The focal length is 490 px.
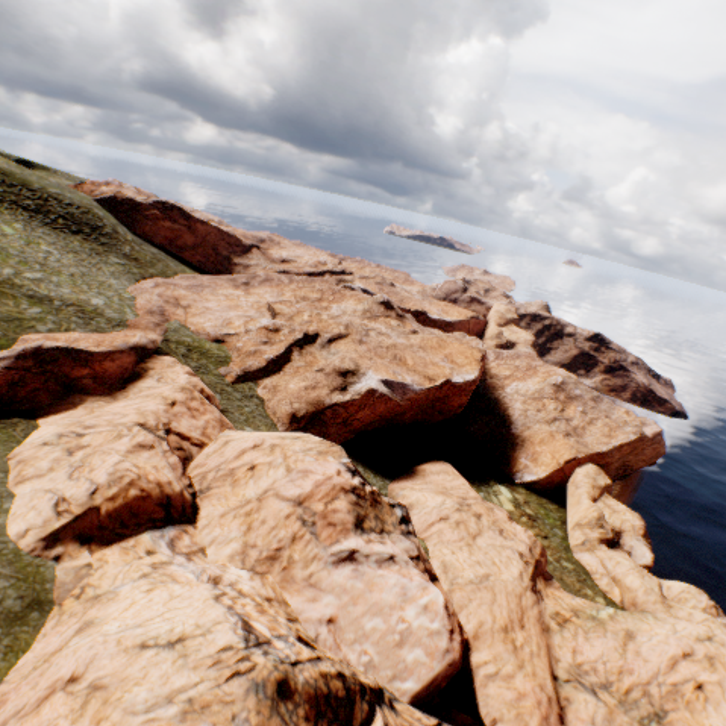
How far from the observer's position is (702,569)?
45982mm

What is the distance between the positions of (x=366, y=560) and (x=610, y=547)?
30.6 metres

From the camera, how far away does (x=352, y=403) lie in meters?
40.5

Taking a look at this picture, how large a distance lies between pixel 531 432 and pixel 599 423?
385 inches

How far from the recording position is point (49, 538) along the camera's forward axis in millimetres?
19326

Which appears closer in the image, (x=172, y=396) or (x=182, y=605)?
(x=182, y=605)

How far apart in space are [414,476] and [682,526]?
117 feet

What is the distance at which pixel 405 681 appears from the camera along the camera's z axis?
18.9 meters

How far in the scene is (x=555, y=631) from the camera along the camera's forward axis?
2732cm

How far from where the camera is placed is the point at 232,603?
15.5 m

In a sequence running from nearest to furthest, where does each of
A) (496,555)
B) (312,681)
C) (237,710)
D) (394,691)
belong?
(237,710) → (312,681) → (394,691) → (496,555)

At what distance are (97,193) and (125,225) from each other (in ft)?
17.9

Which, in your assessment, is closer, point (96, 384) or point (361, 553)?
point (361, 553)

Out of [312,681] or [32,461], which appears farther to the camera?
[32,461]

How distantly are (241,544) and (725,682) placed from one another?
25.2 metres

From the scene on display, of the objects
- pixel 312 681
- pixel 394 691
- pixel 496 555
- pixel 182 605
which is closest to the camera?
pixel 312 681

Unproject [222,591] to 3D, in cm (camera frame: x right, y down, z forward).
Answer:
(-482, 793, 1640)

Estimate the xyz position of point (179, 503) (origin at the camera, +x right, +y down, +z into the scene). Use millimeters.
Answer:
(-8756, 6862, 23264)

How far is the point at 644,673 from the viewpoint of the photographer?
943 inches

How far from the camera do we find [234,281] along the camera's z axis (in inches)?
2589

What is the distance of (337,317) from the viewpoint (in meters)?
55.7

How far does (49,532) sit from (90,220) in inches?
1952

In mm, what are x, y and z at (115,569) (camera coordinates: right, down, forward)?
(-9569, 8091, 18782)
